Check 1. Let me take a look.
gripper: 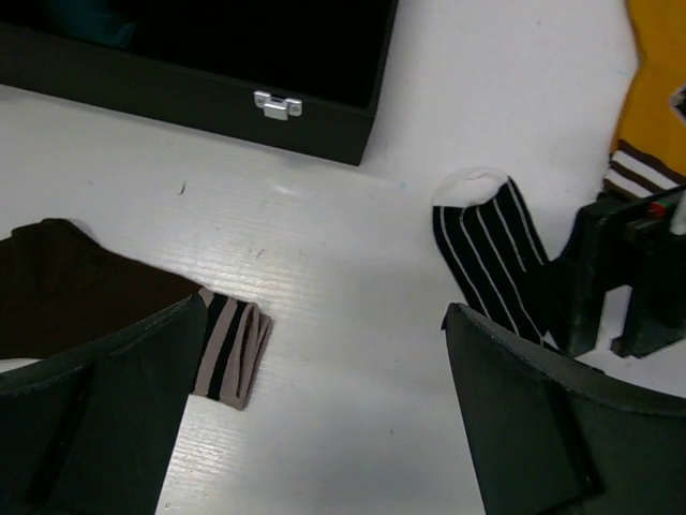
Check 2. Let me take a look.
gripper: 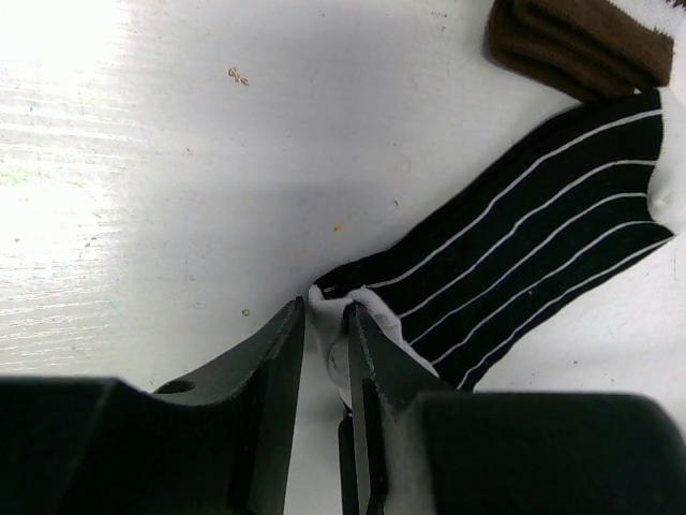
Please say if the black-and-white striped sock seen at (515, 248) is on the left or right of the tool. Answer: Right
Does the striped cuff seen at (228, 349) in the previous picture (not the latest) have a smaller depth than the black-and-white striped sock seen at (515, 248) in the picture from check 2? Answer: No
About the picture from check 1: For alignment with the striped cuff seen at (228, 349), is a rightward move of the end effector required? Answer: No
